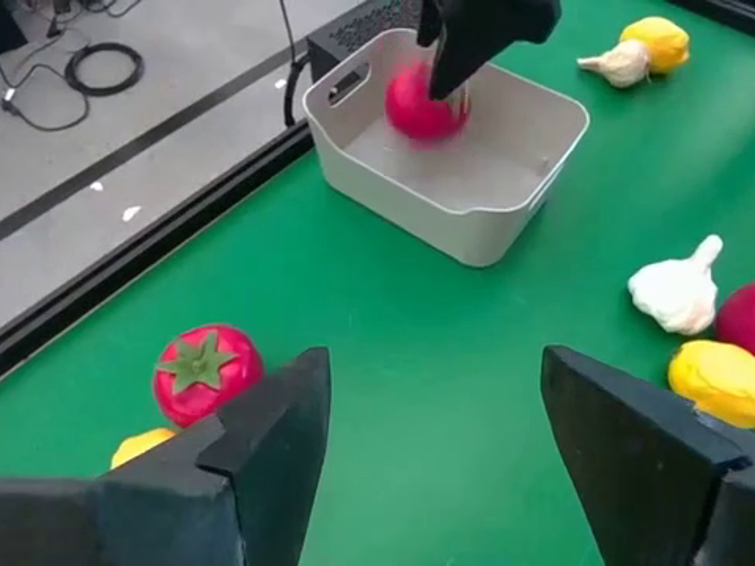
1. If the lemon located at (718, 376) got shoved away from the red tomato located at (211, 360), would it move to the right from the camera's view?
yes
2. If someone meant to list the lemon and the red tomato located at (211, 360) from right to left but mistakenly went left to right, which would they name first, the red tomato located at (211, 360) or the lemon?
the red tomato
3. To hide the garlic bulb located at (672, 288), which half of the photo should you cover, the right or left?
right
